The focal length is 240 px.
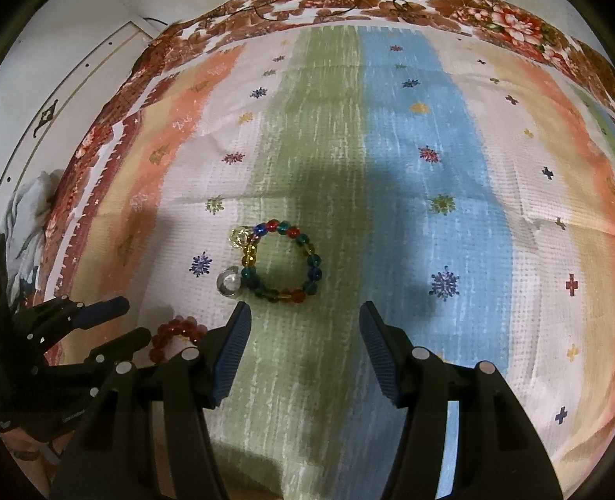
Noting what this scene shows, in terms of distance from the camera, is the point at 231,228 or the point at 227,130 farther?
the point at 227,130

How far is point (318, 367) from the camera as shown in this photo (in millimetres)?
145

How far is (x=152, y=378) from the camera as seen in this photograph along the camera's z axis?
0.06 m

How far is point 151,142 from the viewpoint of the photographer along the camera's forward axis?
287mm

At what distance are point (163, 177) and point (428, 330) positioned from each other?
1.015ft

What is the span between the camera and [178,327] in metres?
0.17

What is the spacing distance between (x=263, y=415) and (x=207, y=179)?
22.0 centimetres

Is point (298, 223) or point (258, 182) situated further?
point (258, 182)

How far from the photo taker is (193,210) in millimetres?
214

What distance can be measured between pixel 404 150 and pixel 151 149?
1.105 ft

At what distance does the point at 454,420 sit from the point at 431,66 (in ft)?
1.28

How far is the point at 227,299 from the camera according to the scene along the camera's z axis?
0.17 m

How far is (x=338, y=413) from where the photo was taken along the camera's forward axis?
0.13 meters

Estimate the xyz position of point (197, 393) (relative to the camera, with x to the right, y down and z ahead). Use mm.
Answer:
(-35, 46, 61)

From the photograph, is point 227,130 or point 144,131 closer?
point 227,130

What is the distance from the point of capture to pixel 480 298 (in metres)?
0.13

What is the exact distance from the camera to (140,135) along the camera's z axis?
0.31 m

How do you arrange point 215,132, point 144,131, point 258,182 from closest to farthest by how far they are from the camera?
1. point 258,182
2. point 215,132
3. point 144,131

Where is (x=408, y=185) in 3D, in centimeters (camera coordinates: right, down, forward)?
(8.0, -5.0, 17.3)

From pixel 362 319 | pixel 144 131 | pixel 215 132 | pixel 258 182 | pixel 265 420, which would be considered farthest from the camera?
pixel 144 131

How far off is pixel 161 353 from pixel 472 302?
25.1 cm

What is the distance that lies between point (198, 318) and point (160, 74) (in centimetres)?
66.0

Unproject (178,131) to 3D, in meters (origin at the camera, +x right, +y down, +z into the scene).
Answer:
(-0.183, -0.168, 0.275)
